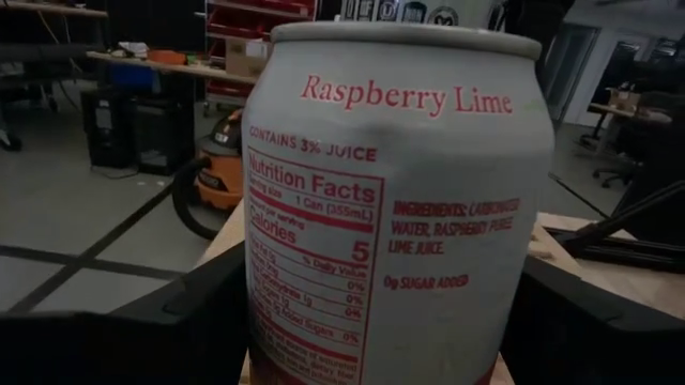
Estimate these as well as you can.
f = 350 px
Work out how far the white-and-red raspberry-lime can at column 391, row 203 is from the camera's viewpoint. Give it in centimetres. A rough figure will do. about 5 centimetres
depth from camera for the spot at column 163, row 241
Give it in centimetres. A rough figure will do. about 181 centimetres
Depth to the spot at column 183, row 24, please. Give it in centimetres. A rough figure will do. about 338 centimetres
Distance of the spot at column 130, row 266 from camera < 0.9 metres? no
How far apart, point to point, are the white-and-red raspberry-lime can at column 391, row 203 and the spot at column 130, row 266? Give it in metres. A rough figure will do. about 1.87 metres
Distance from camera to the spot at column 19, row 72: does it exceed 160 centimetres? yes
